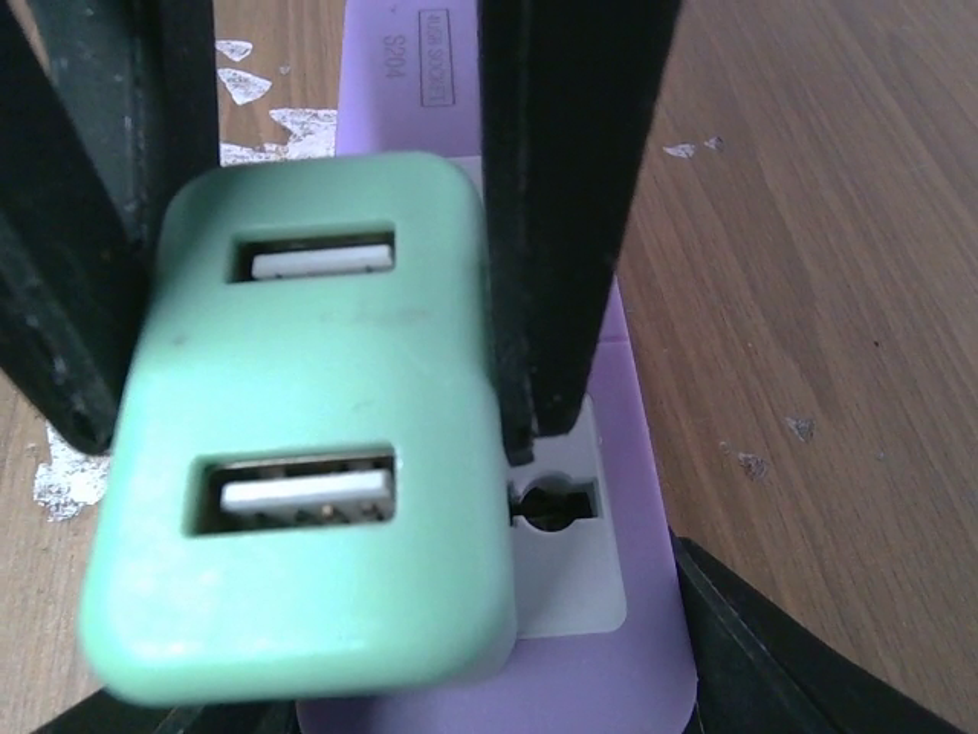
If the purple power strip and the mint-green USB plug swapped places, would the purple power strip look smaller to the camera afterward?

no

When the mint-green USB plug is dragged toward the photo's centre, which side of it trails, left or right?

left

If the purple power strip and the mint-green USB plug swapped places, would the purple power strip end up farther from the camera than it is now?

no

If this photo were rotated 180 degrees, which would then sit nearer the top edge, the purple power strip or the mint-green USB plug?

the mint-green USB plug

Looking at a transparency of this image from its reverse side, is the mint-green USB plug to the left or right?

right

